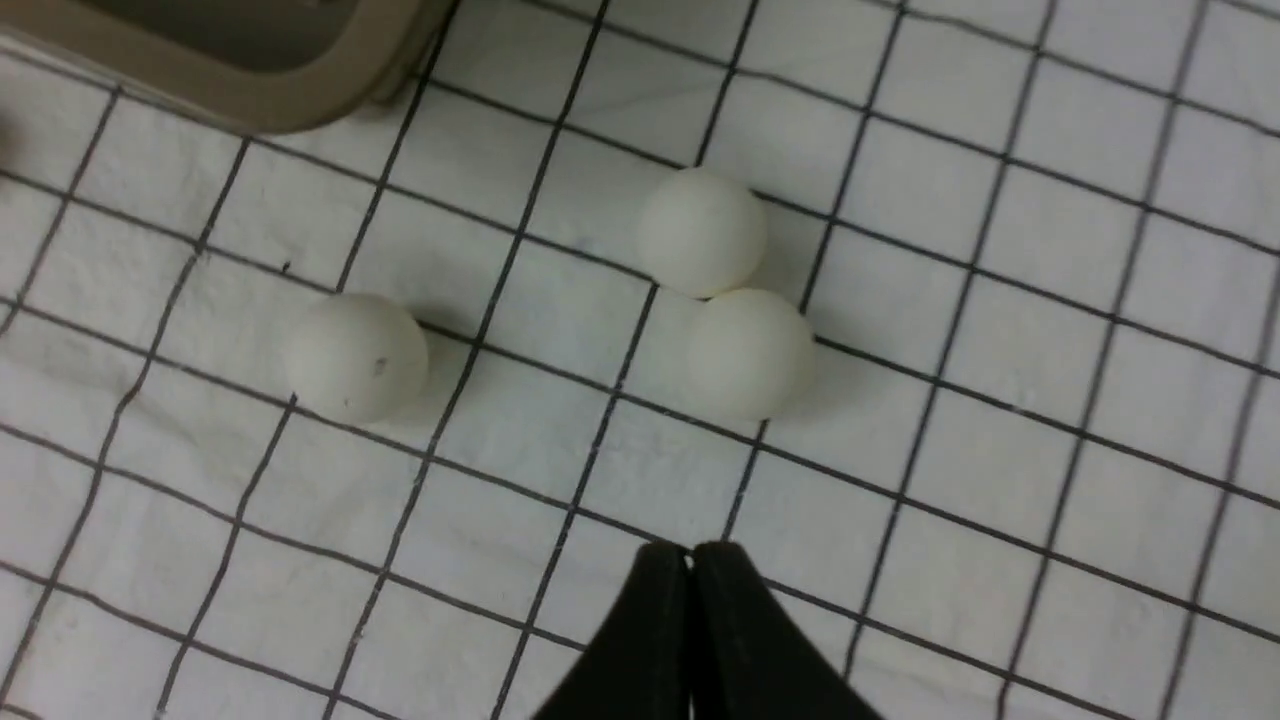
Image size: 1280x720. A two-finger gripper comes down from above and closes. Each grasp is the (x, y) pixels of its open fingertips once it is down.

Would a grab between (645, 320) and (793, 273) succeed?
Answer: Yes

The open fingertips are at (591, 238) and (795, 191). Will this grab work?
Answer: Yes

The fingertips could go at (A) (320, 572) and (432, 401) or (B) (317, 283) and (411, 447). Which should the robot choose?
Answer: B

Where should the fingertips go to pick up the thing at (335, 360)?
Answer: [[313, 447], [418, 281]]

